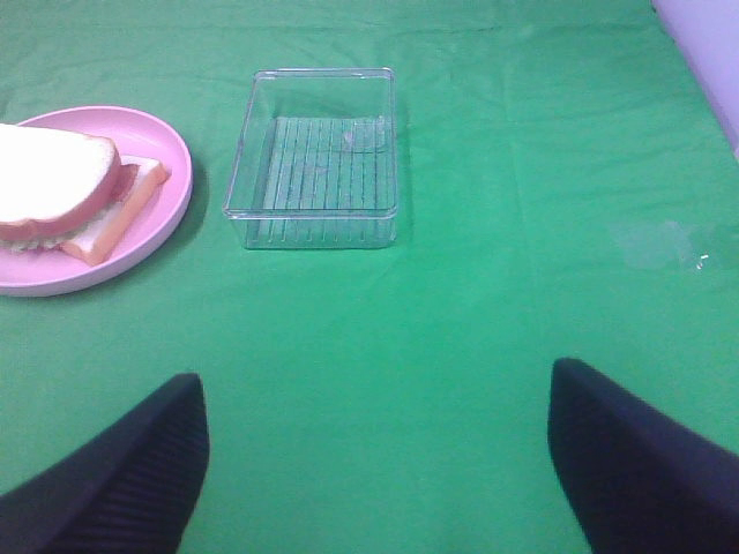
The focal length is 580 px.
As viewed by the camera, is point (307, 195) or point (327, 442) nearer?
point (327, 442)

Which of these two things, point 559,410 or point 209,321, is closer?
point 559,410

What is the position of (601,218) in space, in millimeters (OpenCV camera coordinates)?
(192, -30, 481)

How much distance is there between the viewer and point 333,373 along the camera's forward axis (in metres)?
0.391

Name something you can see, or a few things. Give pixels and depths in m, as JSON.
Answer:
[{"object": "sandwich", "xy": [64, 191], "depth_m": 0.448}]

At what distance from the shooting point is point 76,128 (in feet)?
1.785

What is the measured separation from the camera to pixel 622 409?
0.094 meters

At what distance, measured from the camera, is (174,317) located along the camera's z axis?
422 millimetres

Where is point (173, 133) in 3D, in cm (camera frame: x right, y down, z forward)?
(-17.3, -10.8, 51.3)

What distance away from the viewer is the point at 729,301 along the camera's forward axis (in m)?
0.425

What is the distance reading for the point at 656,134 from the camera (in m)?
0.551

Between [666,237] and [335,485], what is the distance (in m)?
0.323

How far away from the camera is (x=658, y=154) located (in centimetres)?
53.2

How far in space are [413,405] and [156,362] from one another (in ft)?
0.585

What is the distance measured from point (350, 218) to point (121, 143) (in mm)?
250

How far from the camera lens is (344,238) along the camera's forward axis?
45.4cm

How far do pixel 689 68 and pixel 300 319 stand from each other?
50.4 centimetres

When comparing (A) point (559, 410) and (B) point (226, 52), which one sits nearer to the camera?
(A) point (559, 410)
